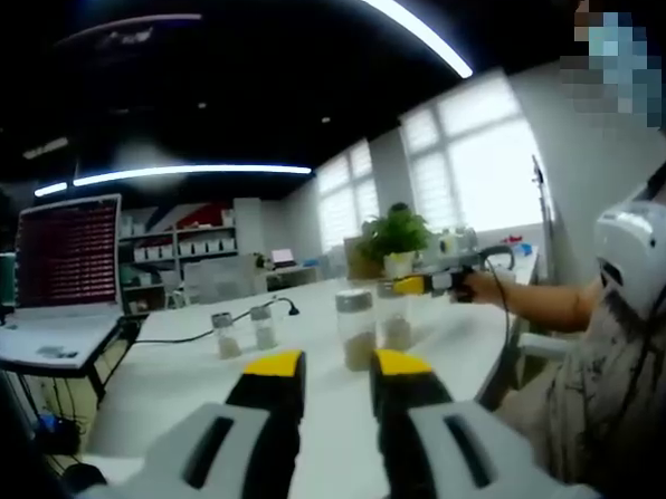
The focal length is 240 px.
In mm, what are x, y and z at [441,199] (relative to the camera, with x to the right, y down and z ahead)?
(1310, -607, 2559)

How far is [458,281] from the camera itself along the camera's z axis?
36.3 cm

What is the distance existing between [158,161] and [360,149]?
11.096 ft

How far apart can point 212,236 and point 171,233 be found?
981mm

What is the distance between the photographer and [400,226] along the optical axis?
1.149m

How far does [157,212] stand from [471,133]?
5.872m

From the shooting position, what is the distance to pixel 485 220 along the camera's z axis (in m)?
2.129

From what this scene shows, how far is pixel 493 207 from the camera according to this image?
2025mm

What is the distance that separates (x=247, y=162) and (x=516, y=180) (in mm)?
3977

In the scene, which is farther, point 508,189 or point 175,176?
point 175,176

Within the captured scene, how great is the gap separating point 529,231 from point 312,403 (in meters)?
2.478

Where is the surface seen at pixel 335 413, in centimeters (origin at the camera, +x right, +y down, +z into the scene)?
(0.2, 19.3, 22.6)

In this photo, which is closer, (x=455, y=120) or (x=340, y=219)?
(x=455, y=120)

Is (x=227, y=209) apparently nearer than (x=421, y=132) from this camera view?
No

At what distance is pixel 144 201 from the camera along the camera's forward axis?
3851mm

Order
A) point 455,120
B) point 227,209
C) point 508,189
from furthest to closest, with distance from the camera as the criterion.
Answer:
point 227,209
point 455,120
point 508,189

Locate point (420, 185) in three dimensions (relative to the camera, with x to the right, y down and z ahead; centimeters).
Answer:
(112.7, -82.1, 278.8)

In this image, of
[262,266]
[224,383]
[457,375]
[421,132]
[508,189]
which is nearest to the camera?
[457,375]

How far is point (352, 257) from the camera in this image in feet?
4.428

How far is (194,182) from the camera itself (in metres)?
4.293

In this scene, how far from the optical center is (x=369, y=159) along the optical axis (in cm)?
346.0

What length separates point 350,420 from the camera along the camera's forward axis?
209 mm

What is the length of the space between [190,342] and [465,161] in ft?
9.305
